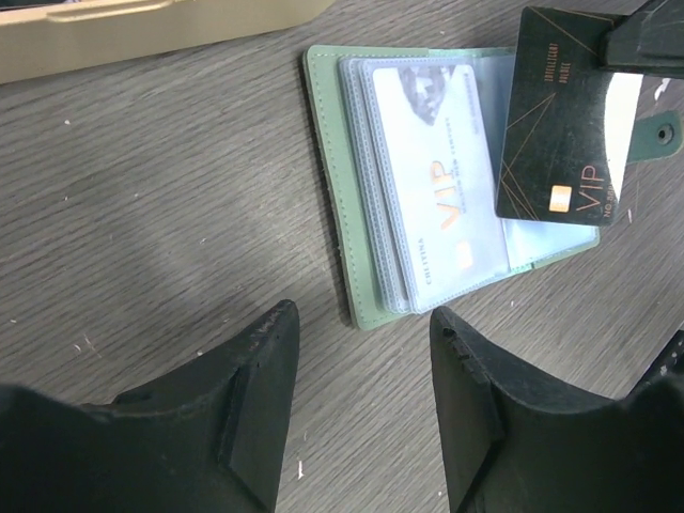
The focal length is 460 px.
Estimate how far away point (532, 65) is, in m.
0.188
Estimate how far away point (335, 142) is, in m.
0.170
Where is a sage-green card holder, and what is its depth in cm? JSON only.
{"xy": [652, 144], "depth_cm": 21.7}
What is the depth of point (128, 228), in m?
0.136
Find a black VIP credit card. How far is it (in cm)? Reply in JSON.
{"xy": [573, 102], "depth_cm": 19.0}
